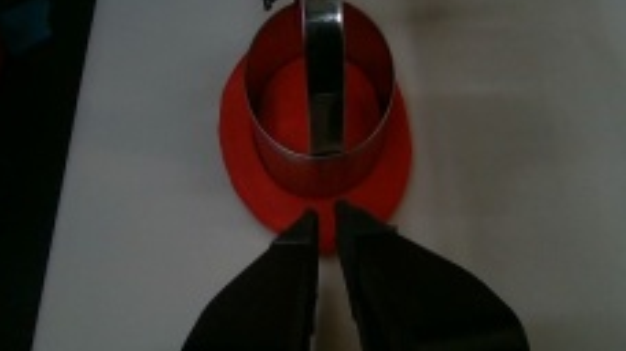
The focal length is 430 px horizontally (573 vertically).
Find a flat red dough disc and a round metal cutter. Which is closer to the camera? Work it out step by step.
Flat red dough disc: at (256, 160), depth ≈ 15.8 cm
Round metal cutter: at (319, 100), depth ≈ 12.4 cm
Comparison: 12.4 < 15.8
Answer: round metal cutter
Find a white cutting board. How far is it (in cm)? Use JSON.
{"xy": [517, 215], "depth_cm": 16.8}
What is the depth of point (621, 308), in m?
0.155
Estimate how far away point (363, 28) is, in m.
0.159
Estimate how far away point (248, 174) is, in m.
0.158
